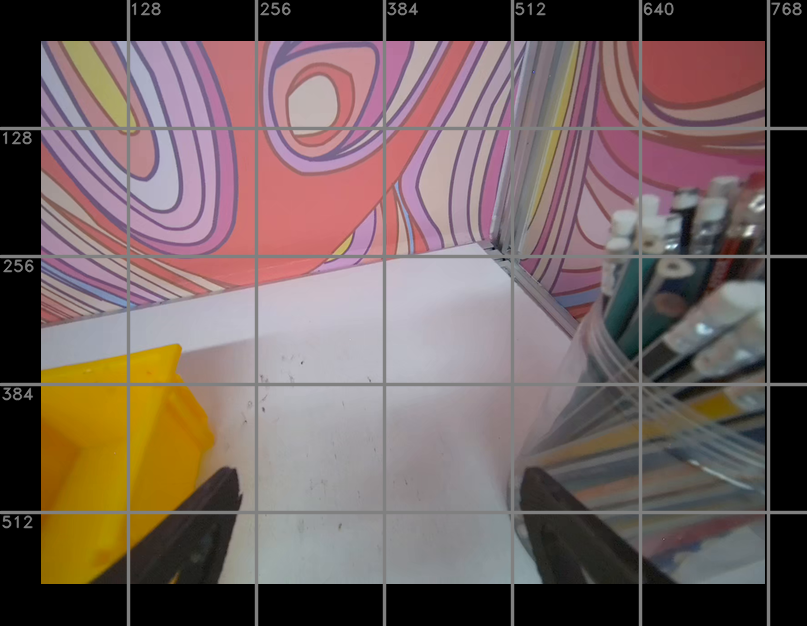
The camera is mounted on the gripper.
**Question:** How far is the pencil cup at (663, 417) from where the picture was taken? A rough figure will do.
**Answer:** 10 cm.

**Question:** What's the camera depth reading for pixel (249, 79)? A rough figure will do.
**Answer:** 31 cm or so.

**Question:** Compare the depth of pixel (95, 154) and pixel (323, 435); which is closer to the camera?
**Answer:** Pixel (323, 435) is closer to the camera.

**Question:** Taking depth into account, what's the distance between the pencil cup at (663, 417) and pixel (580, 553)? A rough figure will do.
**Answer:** ~5 cm

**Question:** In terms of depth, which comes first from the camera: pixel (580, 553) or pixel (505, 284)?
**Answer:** Closer: pixel (580, 553)

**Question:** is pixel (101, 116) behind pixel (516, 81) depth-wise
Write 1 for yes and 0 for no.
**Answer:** 0

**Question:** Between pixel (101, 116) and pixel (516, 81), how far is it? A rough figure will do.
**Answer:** I'd say 47 cm.

